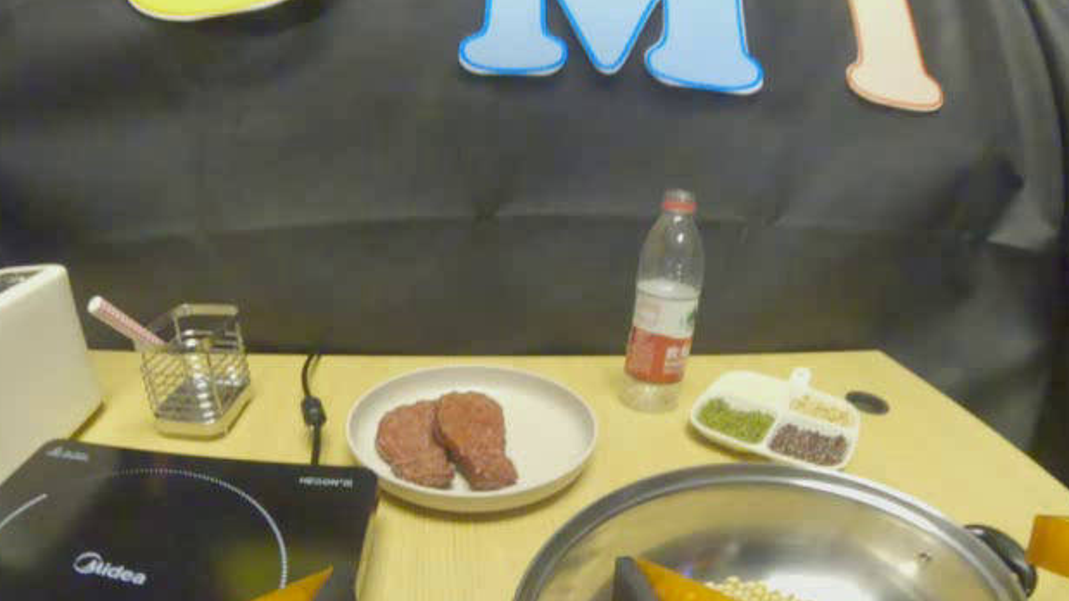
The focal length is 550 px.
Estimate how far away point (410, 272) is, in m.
0.620
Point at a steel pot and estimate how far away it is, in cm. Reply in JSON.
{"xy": [805, 531], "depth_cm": 28.0}
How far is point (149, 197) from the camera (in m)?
0.556
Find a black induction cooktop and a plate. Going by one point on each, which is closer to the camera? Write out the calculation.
Black induction cooktop: pixel (121, 544), depth ≈ 25.3 cm
Plate: pixel (544, 410), depth ≈ 50.4 cm
Depths: 25.3 < 50.4
Closer: black induction cooktop
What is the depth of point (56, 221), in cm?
54.5
